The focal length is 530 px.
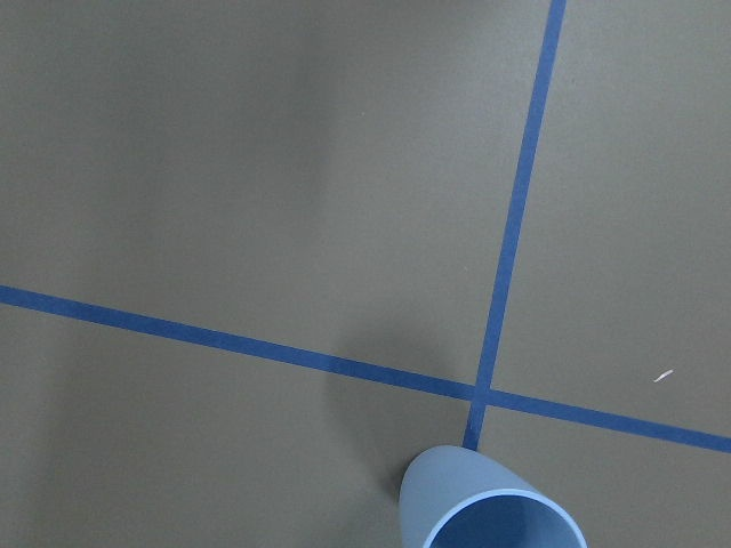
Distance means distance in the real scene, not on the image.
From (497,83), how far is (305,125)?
126 millimetres

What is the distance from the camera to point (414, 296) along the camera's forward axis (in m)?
0.333

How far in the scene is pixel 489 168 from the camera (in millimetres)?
339

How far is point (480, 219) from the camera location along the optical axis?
0.338 meters

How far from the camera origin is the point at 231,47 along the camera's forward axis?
32.2 cm

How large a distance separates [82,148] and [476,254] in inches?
9.67

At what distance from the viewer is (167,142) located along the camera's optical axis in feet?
1.039

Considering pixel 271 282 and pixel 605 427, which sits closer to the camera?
pixel 271 282

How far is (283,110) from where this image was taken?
1.066 feet

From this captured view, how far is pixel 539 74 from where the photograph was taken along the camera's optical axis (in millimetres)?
344

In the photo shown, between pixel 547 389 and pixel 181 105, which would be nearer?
pixel 181 105

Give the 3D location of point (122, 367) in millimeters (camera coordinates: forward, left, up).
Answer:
(312, 143, -53)

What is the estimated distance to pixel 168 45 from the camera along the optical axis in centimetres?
31.8

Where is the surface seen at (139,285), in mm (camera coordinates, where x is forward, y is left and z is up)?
(314, 134, -5)

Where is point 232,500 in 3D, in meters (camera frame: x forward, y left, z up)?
(0.319, 0.080, -0.134)

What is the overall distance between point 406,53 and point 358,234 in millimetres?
119

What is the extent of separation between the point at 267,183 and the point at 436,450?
0.192m

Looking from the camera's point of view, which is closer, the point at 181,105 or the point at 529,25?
the point at 181,105

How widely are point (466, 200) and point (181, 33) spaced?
0.660 ft

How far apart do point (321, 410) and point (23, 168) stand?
0.225 metres

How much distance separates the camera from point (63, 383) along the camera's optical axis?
0.308 m
